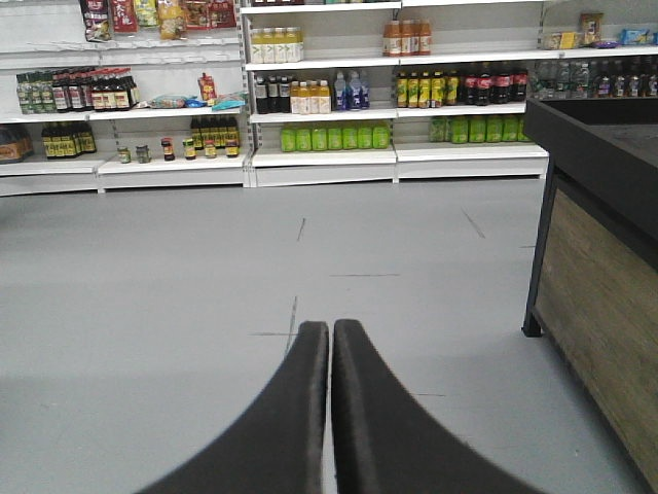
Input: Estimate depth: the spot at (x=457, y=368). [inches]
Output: Roughly 60.2 in
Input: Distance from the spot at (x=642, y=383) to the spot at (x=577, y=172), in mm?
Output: Roughly 464 mm
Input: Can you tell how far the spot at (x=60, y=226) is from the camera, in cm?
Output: Roughly 268.0 cm
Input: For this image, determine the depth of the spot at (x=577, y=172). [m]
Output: Roughly 1.162 m
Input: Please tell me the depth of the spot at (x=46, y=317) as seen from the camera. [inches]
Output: Roughly 73.9 in
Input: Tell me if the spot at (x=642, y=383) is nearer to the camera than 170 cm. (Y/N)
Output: Y
